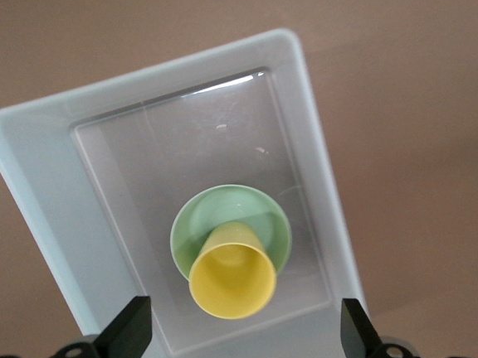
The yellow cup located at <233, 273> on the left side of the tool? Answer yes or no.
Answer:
yes
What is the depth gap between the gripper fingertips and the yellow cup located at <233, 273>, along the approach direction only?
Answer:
18 centimeters
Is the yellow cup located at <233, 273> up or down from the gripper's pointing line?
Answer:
down
